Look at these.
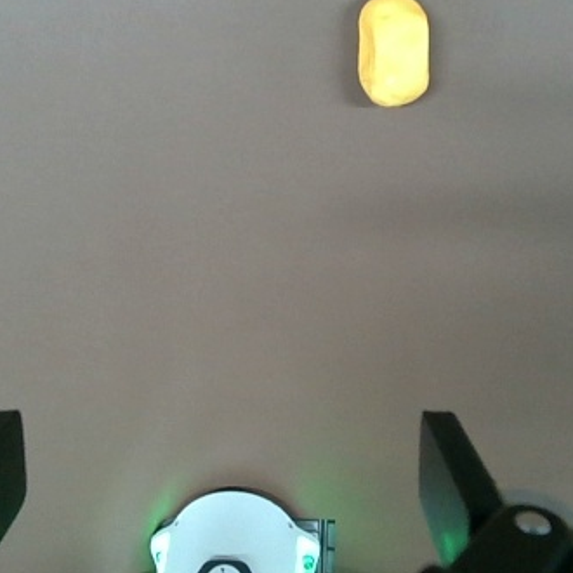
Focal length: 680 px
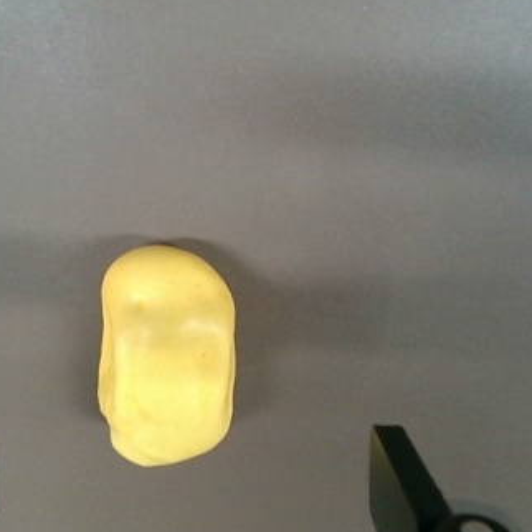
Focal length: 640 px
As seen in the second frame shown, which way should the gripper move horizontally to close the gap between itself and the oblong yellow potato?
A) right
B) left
B) left
